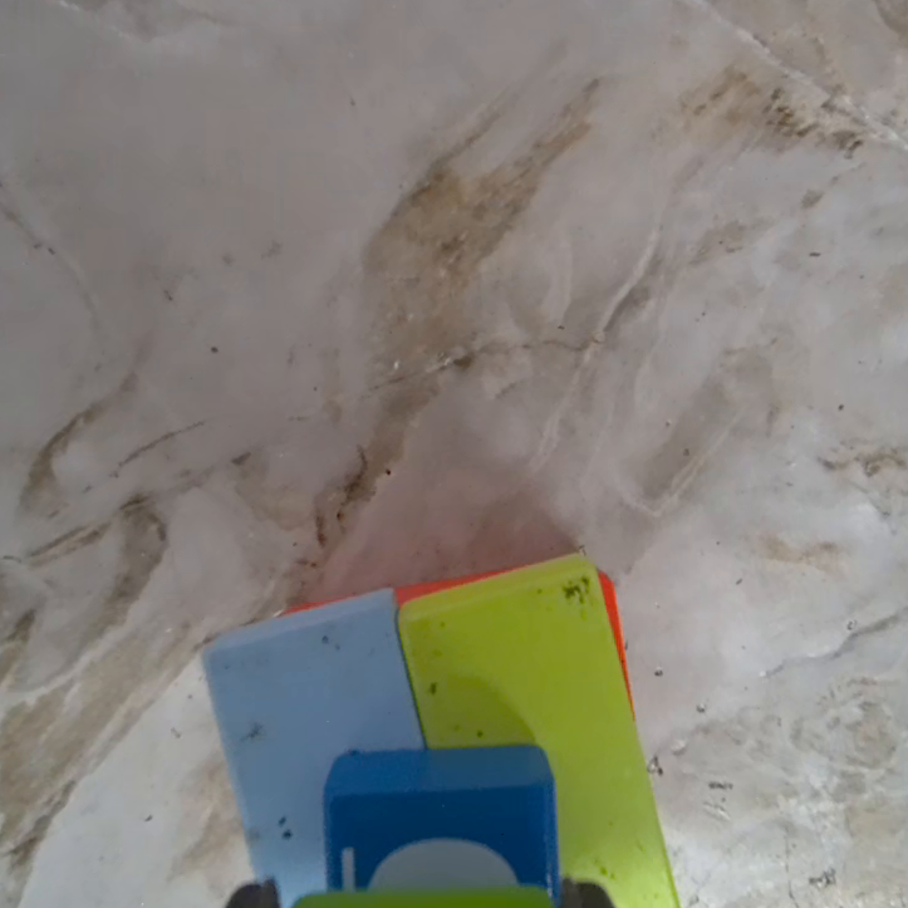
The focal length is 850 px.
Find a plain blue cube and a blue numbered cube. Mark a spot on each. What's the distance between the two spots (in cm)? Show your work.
Plain blue cube: at (309, 685), depth ≈ 12.3 cm
Blue numbered cube: at (435, 820), depth ≈ 10.8 cm
Gap in the image plane ≈ 2.2 cm
Depth gap = 12.3 − 10.8 = 1.5 cm
Distance = √(gap in the image plane² + depth gap²) = √(2.2² + 1.5²) = 2.7 cm
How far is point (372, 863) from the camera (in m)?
0.110
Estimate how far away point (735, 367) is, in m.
0.166
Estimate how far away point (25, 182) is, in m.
0.168
